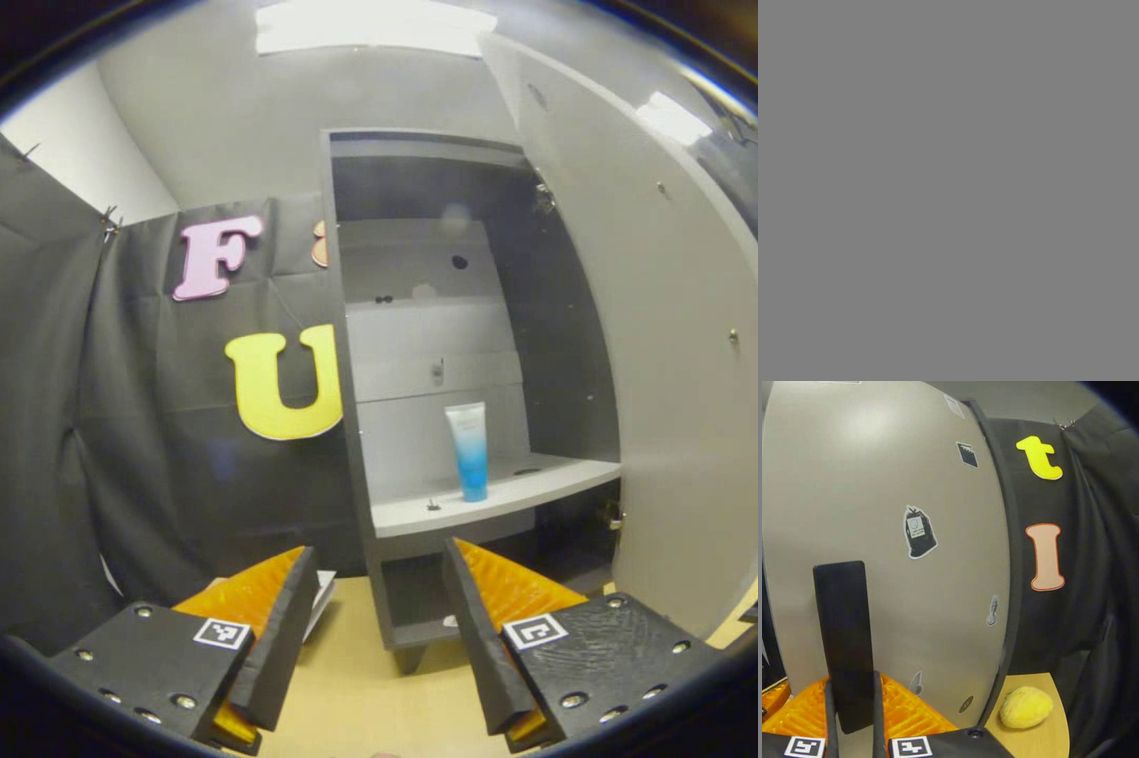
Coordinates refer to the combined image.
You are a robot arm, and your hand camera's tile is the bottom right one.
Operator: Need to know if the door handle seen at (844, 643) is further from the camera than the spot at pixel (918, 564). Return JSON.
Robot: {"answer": false}
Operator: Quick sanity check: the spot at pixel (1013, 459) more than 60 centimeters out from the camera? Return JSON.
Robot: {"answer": true}
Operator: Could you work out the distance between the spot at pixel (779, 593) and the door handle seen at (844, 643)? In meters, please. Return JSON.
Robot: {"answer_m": 0.047}
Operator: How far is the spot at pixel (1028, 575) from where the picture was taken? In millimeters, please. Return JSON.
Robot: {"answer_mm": 812}
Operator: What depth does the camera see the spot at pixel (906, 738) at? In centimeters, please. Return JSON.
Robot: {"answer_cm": 6.4}
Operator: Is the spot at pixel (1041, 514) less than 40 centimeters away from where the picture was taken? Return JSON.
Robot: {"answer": false}
